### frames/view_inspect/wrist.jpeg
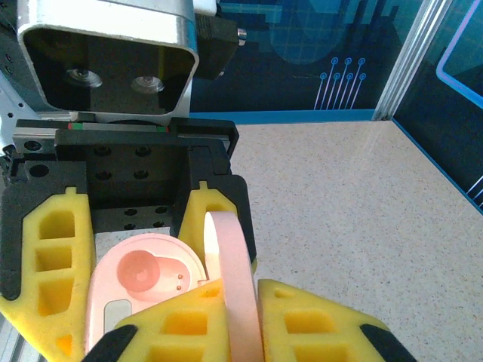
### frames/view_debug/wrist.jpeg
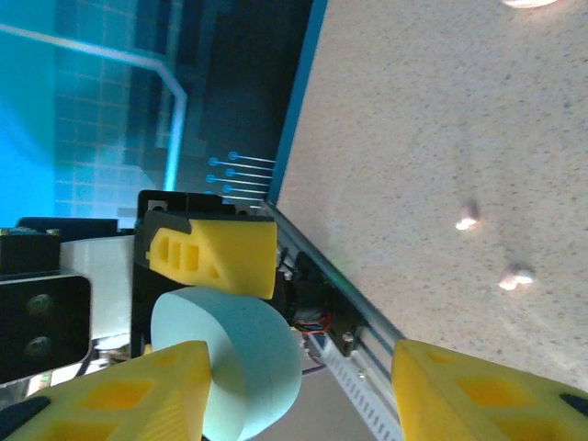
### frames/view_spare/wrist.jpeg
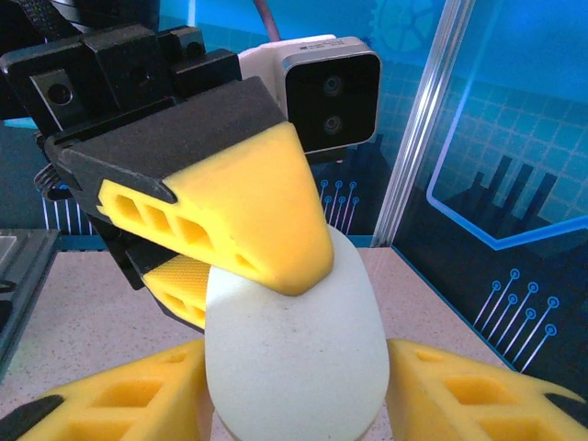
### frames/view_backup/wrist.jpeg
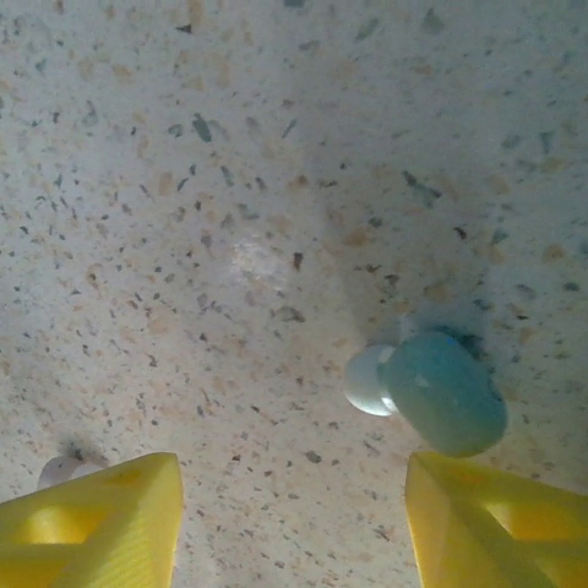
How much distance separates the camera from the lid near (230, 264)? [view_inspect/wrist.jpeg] 3.0 in
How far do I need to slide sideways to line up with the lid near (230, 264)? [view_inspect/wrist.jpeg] left 0.2 in
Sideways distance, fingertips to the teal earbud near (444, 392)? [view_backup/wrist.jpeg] right 0.9 in
